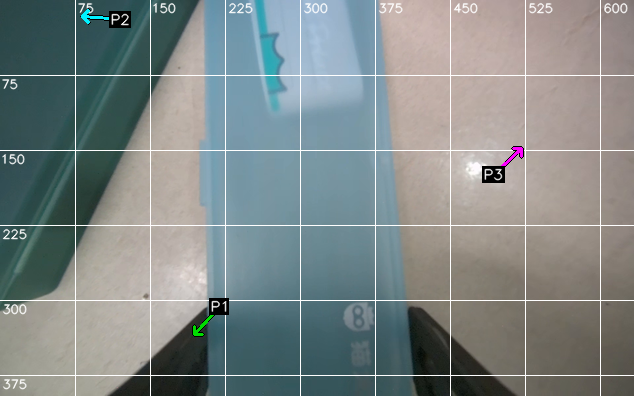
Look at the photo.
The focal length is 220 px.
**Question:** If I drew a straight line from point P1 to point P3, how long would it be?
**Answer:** I get 15.6 cm.

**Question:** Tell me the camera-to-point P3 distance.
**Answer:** That's 10.4 cm.

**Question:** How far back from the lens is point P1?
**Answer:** Around 7.8 cm.

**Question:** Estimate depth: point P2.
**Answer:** Close to 8.5 cm.

